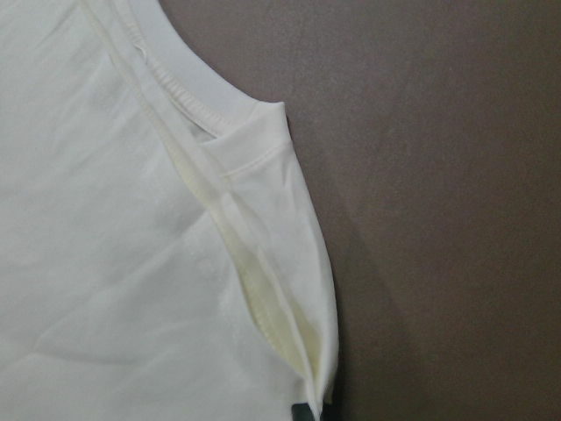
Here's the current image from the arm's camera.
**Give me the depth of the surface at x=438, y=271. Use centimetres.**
16.9 centimetres

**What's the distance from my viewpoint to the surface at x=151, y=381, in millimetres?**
182 millimetres

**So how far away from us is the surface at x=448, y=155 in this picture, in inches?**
7.1 inches

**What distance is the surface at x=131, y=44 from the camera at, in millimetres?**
240 millimetres

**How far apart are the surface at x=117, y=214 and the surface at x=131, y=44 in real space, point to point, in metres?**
0.105 metres

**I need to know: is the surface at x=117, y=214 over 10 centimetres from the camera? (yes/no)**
yes

